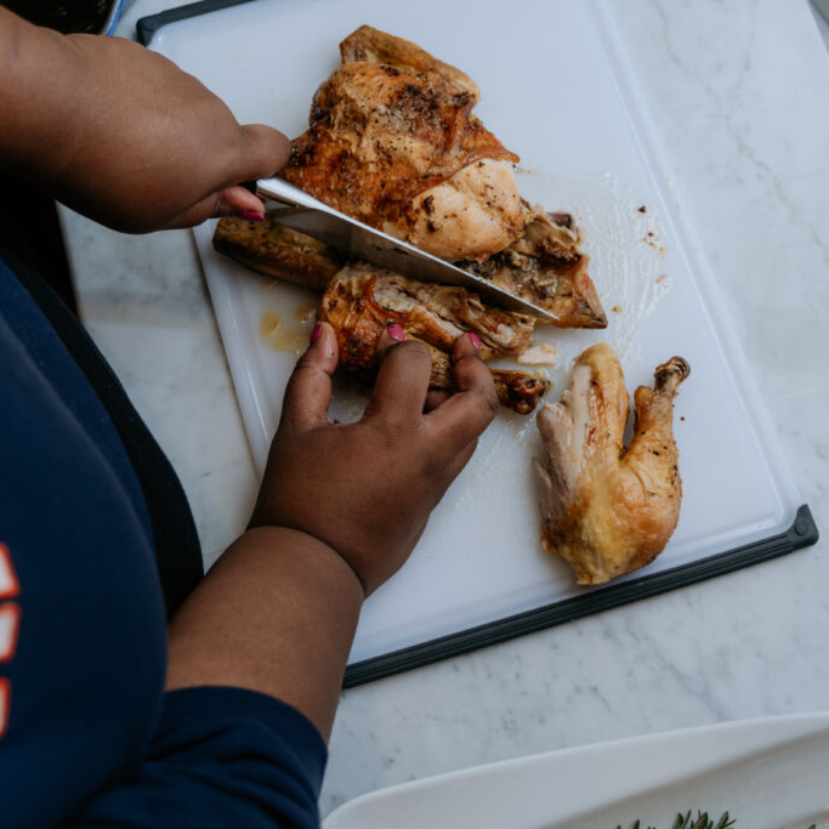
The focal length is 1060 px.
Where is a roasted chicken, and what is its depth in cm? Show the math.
Pixel: (386, 305)
Endpoints: (216, 230), (548, 384)
Apparent size = sqrt((548 - 216)^2 + (384 - 230)^2) = 366 px
Real size: about 21.1 cm
Depth = focal length * real size / apparent size = 1060 * 21.1 / 366 = 61.1 cm
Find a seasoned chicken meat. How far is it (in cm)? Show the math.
Pixel: (436, 175)
Endpoints: (327, 79), (606, 324)
Apparent size = sqrt((606 - 327)^2 + (324 - 79)^2) = 371 px
Real size: about 20.9 cm
Depth = focal length * real size / apparent size = 1060 * 20.9 / 371 = 59.7 cm
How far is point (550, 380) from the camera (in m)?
0.653
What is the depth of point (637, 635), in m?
0.645
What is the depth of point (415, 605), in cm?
63.3
